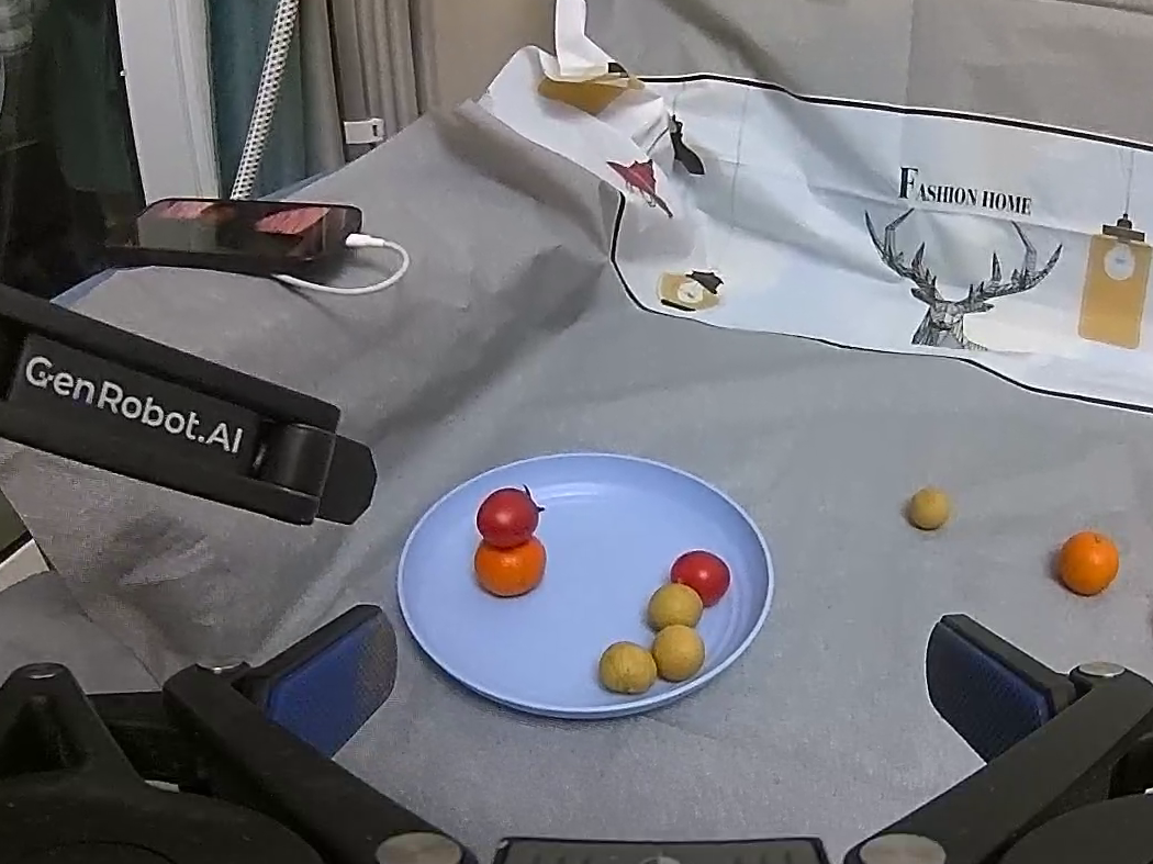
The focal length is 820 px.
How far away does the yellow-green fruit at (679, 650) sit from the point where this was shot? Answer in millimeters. 378mm
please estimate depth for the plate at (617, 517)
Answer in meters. 0.483m
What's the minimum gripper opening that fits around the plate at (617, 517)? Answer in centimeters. 19.3cm
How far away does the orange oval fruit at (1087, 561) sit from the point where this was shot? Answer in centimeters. 43.1cm
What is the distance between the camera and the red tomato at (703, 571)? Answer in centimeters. 42.1cm
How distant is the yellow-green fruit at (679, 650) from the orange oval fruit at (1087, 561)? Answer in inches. 9.7in
